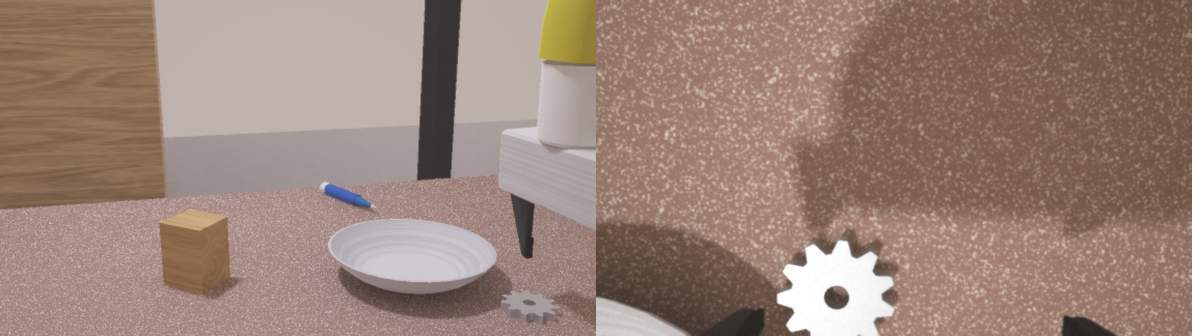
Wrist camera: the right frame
Please tell me the depth of the gear at pixel (840, 272) as seen from the camera.
[1] 45 mm [2] 159 mm [3] 68 mm [4] 104 mm

2

How far is the spot at pixel (1129, 106) from the spot at pixel (1076, 157)?
[1] 31 mm [2] 51 mm

1

Depth reading at the spot at pixel (728, 160)?
[1] 93 mm [2] 54 mm [3] 159 mm

3

What's the distance to the spot at pixel (820, 41) from the camera position?
[1] 153 mm [2] 73 mm [3] 35 mm [4] 17 mm

1

